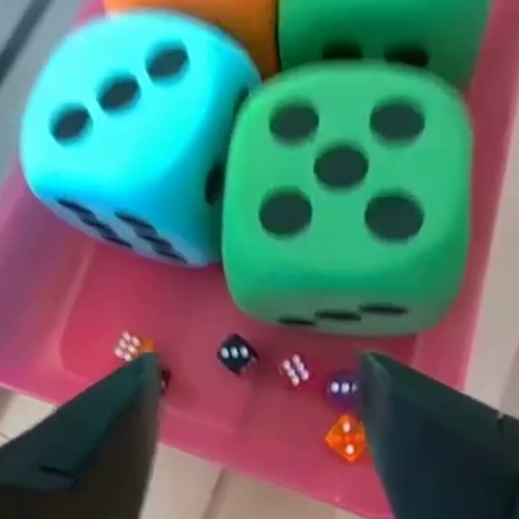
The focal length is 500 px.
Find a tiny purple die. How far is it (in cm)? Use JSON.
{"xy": [343, 383], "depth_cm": 21.1}
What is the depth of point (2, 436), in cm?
24.6
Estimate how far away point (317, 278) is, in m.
0.15
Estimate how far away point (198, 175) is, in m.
0.18
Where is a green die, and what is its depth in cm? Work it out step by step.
Position in the image: (346, 203)
Opposite edges: (224, 198), (468, 198)
Size in the image = 468 - 224 = 244 px
Actual size: about 7.4 cm
Depth = focal length * actual size / size in the image = 500 * 7.4 / 244 = 15.2 cm
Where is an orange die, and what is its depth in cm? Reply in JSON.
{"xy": [346, 433], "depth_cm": 20.5}
